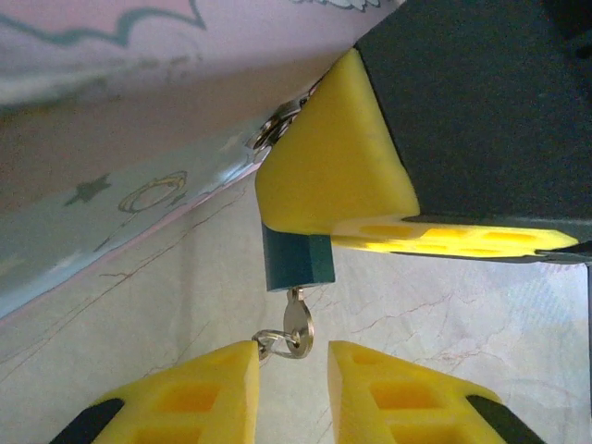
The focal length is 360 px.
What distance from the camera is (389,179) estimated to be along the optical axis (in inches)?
2.40

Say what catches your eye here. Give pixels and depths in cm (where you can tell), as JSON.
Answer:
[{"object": "tiny teal-blue padlock", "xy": [298, 262], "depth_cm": 8.1}, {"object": "small silvery key", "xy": [297, 321], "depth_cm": 8.4}, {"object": "pastel cartoon-printed tin box", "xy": [111, 139]}]

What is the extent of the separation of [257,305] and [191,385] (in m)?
0.060

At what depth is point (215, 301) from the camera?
0.122 metres

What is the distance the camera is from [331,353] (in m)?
0.085

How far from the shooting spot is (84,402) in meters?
0.087

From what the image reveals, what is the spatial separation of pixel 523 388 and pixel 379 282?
14.2cm

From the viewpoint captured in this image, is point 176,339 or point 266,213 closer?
point 266,213

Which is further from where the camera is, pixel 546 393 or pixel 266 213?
pixel 546 393

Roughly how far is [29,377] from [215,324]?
0.165 feet

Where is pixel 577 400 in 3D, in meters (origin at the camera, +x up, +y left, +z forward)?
(-0.139, -0.226, 0.283)

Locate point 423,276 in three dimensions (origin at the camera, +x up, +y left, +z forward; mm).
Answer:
(-31, -78, 214)

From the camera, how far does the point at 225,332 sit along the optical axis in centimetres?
11.9

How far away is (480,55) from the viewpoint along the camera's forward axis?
6.1 centimetres

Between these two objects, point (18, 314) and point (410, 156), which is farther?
point (18, 314)

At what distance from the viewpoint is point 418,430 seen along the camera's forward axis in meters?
0.060

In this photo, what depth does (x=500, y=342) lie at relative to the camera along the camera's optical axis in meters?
0.242

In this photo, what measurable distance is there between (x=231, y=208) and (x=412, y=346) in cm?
11.3
